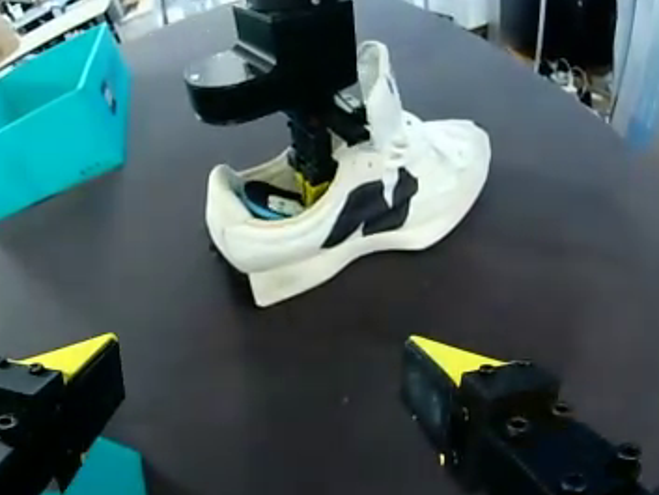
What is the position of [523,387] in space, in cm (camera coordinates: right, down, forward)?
(4.2, 3.1, 7.4)

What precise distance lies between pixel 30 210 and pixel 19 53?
1805 mm

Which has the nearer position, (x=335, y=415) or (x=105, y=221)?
(x=335, y=415)

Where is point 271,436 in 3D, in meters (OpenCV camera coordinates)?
(-0.039, 0.146, 0.277)

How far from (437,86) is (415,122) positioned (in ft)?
0.794

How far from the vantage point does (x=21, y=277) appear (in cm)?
39.8

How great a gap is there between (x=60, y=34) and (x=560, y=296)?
2.260 metres

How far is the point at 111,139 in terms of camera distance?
487mm

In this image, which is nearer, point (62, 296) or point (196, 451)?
point (196, 451)

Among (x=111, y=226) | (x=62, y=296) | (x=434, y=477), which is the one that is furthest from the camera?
(x=111, y=226)

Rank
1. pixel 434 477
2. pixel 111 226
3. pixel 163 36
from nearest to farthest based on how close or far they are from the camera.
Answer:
pixel 434 477 < pixel 111 226 < pixel 163 36

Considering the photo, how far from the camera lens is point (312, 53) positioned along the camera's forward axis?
0.740 feet

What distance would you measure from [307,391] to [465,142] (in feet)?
0.853

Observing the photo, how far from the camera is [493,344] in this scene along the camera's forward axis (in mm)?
300

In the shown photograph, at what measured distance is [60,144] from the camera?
44.3cm

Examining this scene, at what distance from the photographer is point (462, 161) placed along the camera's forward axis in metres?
0.343

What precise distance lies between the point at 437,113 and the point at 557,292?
0.285 metres

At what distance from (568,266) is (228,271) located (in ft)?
1.086

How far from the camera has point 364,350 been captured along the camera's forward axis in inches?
12.37

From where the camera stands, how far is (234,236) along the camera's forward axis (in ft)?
0.969

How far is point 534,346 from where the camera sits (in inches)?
11.47

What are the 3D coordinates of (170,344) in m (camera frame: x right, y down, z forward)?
(-0.140, 0.092, 0.333)
